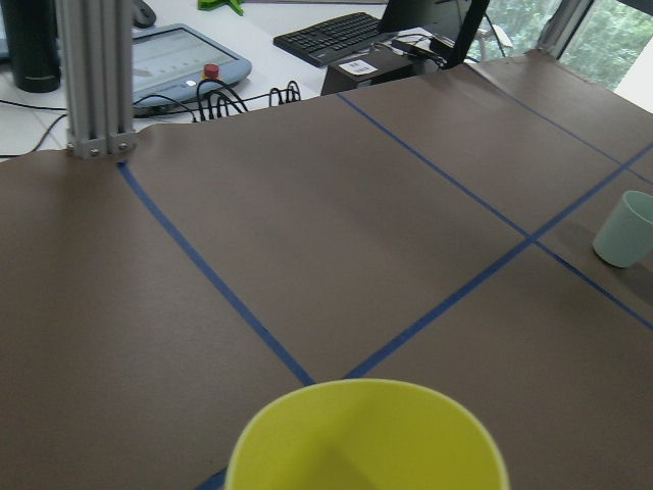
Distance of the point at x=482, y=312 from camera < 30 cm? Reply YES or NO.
NO

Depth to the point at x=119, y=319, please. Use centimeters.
approx. 40.3 cm

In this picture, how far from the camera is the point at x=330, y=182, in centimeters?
approx. 62.0 cm

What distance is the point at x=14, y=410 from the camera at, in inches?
approx. 13.0 in

